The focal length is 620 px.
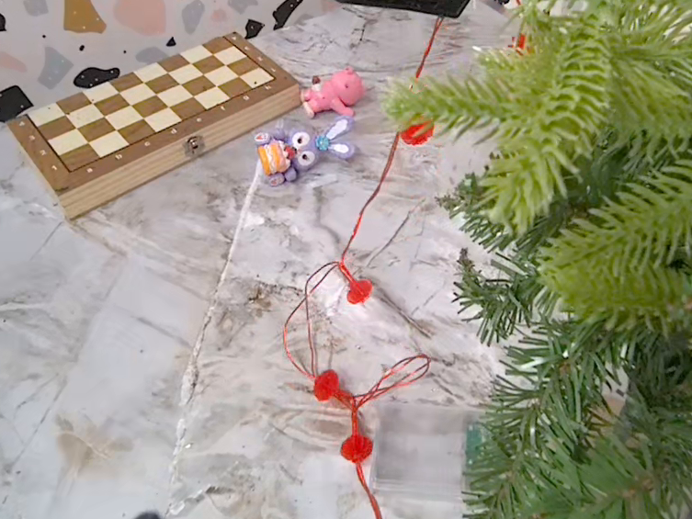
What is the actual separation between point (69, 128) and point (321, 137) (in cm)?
22.9

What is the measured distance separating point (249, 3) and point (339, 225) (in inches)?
15.56

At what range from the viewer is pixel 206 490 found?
16.22 inches

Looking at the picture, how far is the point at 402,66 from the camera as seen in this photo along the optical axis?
697mm

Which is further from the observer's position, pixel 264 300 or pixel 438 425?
pixel 264 300

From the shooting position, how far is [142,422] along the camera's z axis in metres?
0.443

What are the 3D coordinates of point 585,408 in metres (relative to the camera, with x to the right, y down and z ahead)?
(0.103, 0.058, 0.259)

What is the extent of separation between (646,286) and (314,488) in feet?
0.997

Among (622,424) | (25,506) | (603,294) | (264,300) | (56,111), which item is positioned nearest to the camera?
(603,294)

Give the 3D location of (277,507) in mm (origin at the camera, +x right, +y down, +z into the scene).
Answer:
(-38, 138, 402)

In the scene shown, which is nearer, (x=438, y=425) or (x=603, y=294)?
(x=603, y=294)

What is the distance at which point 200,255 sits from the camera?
53.0 centimetres

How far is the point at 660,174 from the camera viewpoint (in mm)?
150

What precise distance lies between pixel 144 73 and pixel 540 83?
0.588 meters

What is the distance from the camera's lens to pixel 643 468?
21.3cm

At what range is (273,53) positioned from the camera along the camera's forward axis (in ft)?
2.361

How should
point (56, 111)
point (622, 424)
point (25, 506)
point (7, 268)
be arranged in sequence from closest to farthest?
point (622, 424)
point (25, 506)
point (7, 268)
point (56, 111)

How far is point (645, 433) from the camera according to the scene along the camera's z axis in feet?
0.732

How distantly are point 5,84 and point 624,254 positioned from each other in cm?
72.8

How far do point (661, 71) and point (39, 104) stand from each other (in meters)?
0.730

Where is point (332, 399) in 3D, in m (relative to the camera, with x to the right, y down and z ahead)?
(-0.006, 0.088, 0.444)

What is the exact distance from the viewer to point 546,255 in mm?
144

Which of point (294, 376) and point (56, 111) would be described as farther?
point (56, 111)
